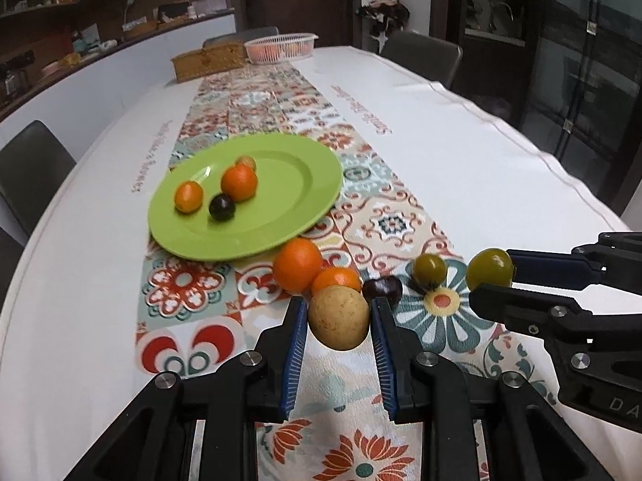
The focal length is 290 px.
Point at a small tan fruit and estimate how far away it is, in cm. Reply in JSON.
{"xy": [337, 312], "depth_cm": 11.5}
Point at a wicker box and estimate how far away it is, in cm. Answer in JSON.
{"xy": [225, 56], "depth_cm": 79.0}
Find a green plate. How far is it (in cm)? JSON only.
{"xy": [298, 172], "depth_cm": 32.2}
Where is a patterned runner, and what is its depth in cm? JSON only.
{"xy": [337, 462], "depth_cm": 13.0}
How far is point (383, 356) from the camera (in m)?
0.090
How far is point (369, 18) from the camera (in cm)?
175.1
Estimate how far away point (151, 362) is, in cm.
17.0
